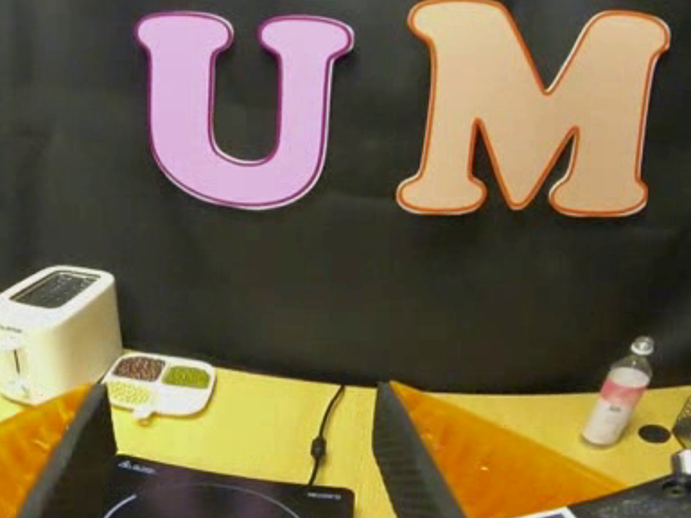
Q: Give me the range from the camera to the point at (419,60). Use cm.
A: Somewhere near 70.3 centimetres.
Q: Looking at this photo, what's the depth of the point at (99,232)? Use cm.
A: Approximately 84.5 centimetres.
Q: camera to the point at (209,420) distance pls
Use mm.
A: Roughly 758 millimetres.
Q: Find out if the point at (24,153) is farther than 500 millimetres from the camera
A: Yes
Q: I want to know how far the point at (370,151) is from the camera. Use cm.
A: Somewhere near 75.7 centimetres.
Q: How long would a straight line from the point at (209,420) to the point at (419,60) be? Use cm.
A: I'd say 61.9 centimetres.
